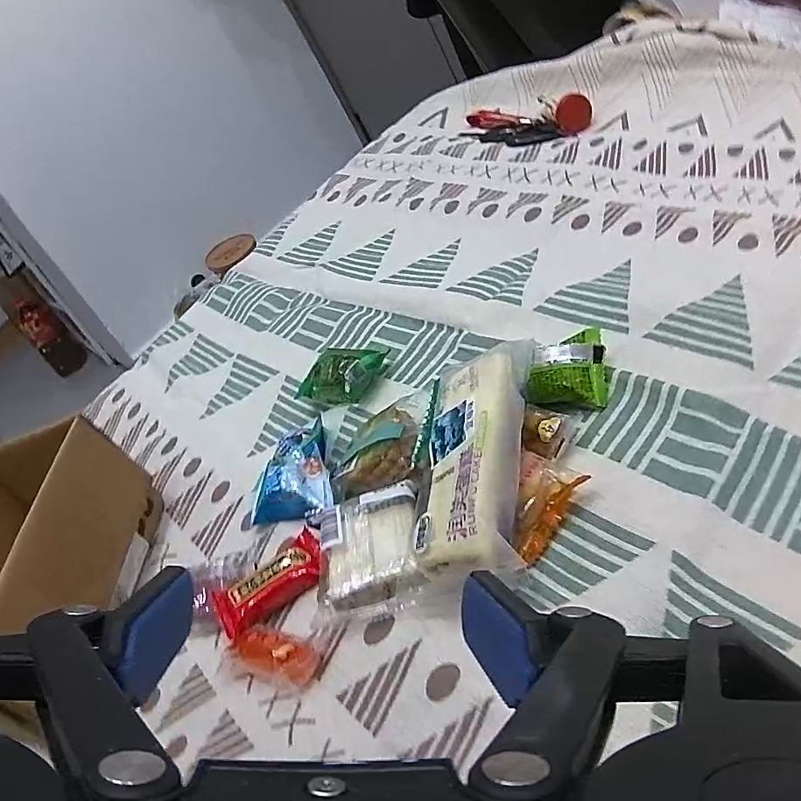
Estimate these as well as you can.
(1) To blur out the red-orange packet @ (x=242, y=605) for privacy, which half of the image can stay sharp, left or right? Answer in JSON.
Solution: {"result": "right"}
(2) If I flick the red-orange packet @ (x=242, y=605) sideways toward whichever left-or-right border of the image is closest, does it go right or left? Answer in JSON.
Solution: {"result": "left"}
